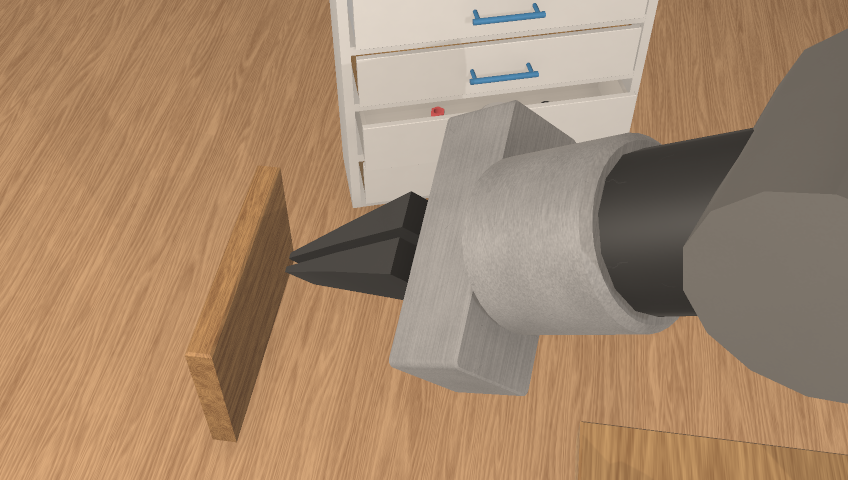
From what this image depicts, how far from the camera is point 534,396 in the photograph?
5.186ft

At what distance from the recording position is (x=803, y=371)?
0.256 meters

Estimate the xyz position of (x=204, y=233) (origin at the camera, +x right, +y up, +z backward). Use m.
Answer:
(-0.433, 0.013, -1.830)

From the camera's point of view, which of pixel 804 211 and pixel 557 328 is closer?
pixel 804 211

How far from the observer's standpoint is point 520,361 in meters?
0.351

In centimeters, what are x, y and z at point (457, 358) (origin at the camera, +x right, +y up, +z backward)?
(1.2, -4.2, -33.0)

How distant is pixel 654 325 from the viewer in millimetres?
309

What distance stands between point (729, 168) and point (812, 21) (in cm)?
228.4

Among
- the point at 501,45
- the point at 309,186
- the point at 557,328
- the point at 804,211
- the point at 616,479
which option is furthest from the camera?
the point at 309,186

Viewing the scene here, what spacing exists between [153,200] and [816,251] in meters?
1.787

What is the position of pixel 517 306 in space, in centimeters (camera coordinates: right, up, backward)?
(3.3, -2.3, -32.3)

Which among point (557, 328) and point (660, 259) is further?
point (557, 328)

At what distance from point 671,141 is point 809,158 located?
6.061 feet

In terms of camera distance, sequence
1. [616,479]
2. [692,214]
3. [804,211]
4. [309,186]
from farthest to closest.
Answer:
[309,186] > [616,479] > [692,214] > [804,211]

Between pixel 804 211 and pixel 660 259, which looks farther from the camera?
pixel 660 259

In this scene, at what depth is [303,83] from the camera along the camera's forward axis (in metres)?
2.141

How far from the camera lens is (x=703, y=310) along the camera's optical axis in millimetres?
262

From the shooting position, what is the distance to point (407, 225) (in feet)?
1.240

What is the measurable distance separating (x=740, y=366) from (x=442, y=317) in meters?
1.404

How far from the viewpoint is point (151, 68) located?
7.145ft

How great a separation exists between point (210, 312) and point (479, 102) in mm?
754

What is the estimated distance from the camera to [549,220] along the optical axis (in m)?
0.302

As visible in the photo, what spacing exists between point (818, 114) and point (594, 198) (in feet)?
0.244
